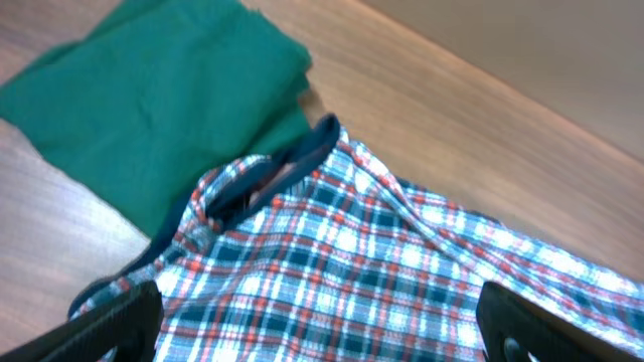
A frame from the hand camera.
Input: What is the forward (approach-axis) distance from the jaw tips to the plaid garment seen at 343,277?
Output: 20 centimeters
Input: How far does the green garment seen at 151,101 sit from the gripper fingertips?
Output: 29 centimeters
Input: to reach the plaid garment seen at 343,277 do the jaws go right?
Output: yes
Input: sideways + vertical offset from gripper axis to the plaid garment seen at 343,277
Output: right 2 centimeters and down 18 centimeters
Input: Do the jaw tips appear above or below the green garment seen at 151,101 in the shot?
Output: below
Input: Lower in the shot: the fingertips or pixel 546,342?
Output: pixel 546,342
